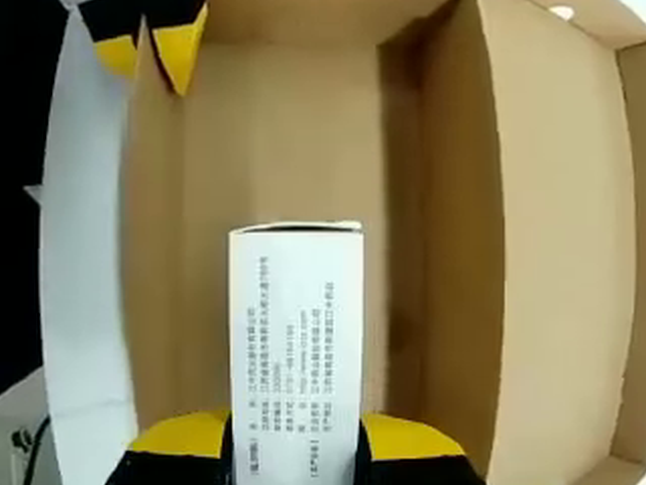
The spot at x=562, y=302 has a depth from the camera of 19.6 centimeters.
How much farther the spot at x=382, y=73 is than the box near x=548, y=237 from the camera: 7.1 centimeters.
The depth of the white packet near x=297, y=336 is 8.8 centimeters.
The estimated distance from the box near x=548, y=237 to the white packet near x=297, y=336 is 15.4 centimeters.
The distance between the lens and the spot at x=311, y=465 is 8.8 centimeters.
The spot at x=297, y=449 sits 8.8 centimeters from the camera.
